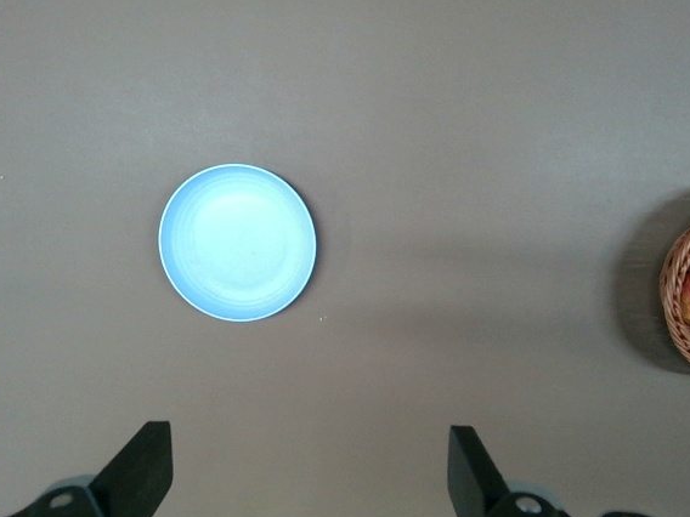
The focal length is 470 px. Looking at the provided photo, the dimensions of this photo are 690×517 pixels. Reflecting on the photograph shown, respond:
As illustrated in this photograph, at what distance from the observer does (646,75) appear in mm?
578

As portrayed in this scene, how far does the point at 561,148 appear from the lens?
1.941 ft

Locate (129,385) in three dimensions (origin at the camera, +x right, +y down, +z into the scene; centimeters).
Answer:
(-30.1, 17.7, 64.5)

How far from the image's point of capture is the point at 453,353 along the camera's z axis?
2.078ft

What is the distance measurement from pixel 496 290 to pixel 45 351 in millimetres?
620

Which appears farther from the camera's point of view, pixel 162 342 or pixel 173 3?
pixel 162 342

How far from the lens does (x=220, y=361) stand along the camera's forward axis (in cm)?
63.8

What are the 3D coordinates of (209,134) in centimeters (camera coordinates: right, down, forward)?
(-17.0, -15.6, 59.2)

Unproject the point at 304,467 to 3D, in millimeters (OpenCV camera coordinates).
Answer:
(-58, 300, 662)

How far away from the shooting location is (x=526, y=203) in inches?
23.71

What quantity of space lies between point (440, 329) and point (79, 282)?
0.487m

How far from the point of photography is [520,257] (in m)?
0.613

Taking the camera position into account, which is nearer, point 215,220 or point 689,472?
point 215,220

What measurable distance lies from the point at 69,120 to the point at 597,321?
2.396ft

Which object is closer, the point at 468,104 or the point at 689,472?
the point at 468,104

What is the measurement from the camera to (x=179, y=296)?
2.049 ft

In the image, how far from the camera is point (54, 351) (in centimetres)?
63.8

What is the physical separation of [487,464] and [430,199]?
50.1 cm

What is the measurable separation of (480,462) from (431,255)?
0.499 metres

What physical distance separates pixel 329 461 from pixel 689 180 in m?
0.602

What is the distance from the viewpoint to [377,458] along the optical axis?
25.91 inches
